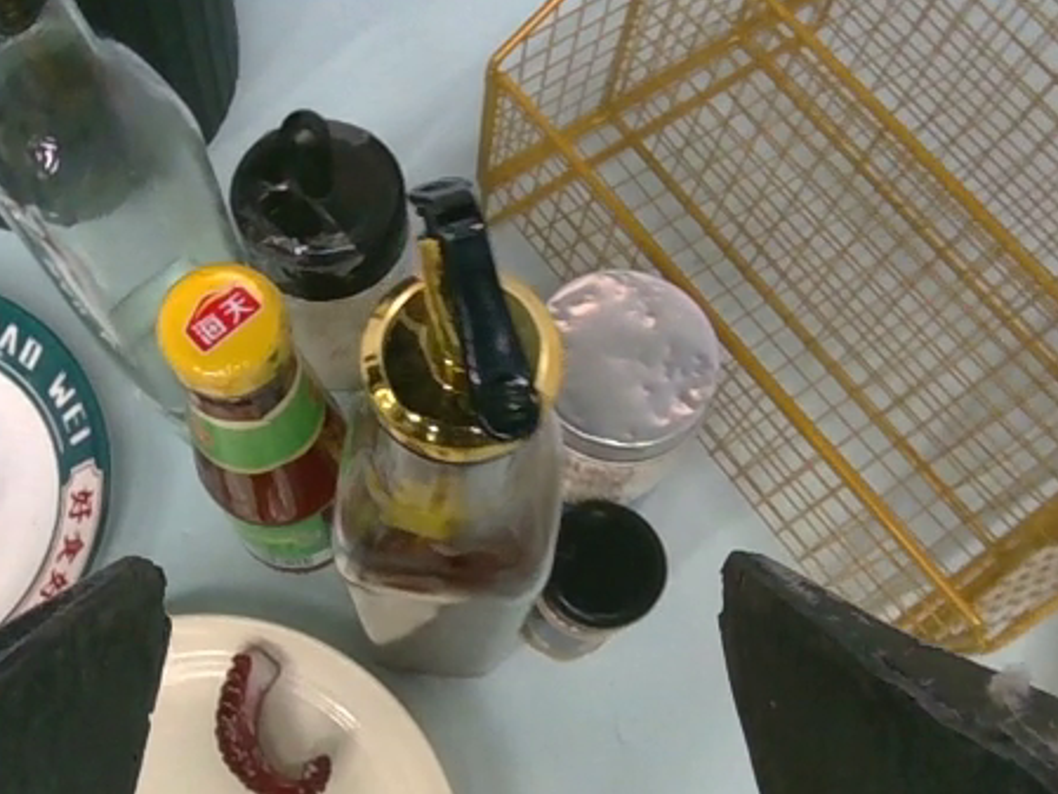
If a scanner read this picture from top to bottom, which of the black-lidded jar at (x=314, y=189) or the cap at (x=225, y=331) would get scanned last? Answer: the cap
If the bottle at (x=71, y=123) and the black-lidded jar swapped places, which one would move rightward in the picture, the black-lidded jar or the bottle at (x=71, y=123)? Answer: the bottle
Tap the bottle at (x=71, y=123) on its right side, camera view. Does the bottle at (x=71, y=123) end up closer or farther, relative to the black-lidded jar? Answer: farther
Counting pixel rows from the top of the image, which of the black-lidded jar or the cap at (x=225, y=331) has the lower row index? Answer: the black-lidded jar
